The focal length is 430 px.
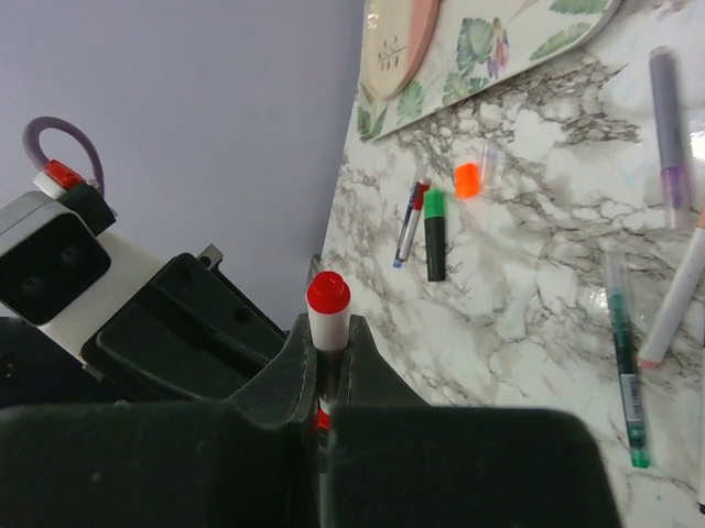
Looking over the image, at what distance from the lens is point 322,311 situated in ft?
0.34

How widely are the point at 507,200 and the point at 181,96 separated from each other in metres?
0.56

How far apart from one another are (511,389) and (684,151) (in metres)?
0.23

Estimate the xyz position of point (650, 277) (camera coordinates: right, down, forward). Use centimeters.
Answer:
(19.2, 0.7, 27.9)

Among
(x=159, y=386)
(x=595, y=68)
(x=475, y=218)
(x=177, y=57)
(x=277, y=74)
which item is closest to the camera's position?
(x=159, y=386)

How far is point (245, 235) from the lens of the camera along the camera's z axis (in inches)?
33.30

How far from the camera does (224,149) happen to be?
0.76m

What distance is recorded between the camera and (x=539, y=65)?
37.5 centimetres

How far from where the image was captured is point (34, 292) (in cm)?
17.0

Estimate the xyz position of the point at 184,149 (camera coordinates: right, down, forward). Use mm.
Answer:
(-292, -201, 736)

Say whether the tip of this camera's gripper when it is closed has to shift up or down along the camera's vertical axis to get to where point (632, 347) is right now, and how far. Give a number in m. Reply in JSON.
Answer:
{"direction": "down", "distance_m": 0.034}

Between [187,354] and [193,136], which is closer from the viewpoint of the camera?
[187,354]

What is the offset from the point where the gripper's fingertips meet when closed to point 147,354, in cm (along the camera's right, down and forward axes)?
(-7.8, 1.6, 2.4)

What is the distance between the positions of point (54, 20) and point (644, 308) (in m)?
0.79

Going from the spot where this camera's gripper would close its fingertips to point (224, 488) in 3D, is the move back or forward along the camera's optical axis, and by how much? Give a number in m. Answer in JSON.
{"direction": "back", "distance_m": 0.112}

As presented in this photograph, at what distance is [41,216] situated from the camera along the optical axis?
0.16 meters

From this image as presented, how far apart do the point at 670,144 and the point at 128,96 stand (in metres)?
0.71

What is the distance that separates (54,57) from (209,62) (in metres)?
0.22

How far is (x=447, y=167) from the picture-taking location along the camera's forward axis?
0.49 m

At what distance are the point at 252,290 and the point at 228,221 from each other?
0.546ft

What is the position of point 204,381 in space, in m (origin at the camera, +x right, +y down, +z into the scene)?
(-0.061, 0.046, 0.173)

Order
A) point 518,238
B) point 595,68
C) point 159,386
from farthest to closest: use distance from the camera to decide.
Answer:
point 518,238, point 595,68, point 159,386

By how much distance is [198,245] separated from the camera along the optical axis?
0.82 metres

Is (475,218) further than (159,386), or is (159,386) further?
(475,218)

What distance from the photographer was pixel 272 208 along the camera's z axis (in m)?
0.84

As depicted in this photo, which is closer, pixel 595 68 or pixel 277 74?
pixel 595 68

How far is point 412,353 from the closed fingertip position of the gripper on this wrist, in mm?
412
